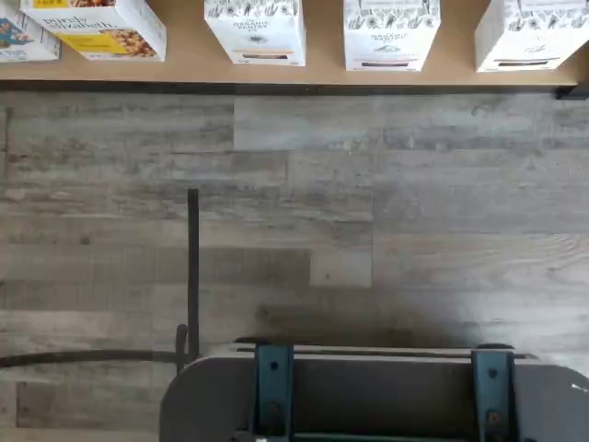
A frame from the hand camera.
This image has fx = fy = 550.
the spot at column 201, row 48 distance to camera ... 0.916 m.
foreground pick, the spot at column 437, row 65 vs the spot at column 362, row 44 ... The spot at column 362, row 44.
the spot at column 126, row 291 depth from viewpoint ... 0.987 m.
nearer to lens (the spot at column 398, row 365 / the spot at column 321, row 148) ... The spot at column 398, row 365.
